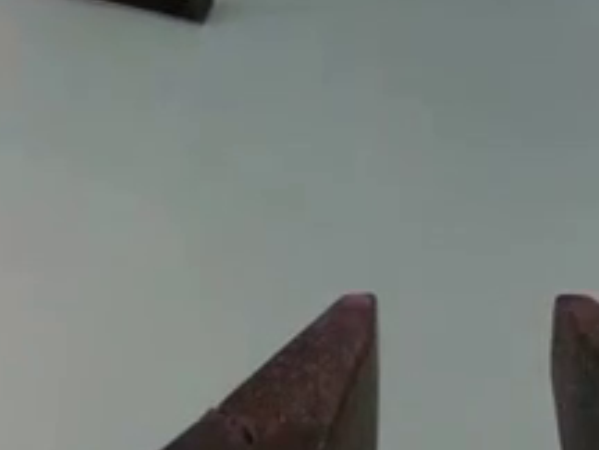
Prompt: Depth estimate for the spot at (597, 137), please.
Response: Around 285 mm.

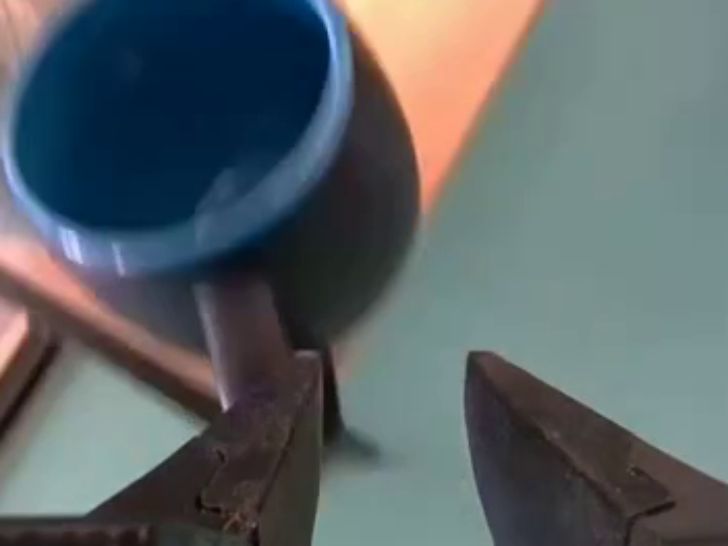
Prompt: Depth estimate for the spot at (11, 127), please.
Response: Around 168 mm.

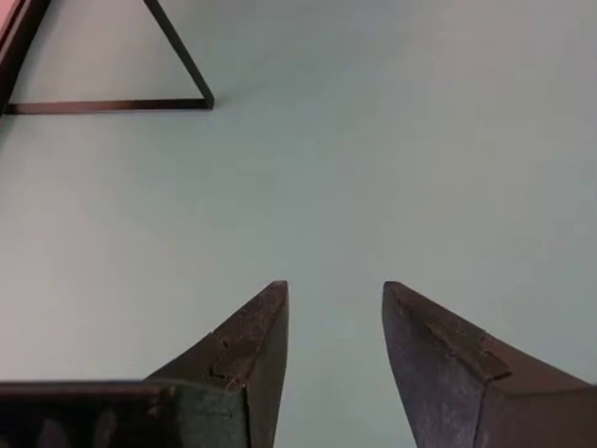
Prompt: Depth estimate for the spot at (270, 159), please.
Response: Around 293 mm.

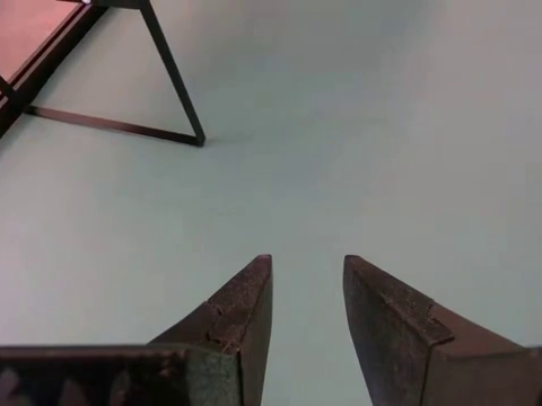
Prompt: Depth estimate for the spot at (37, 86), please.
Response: Around 390 mm.

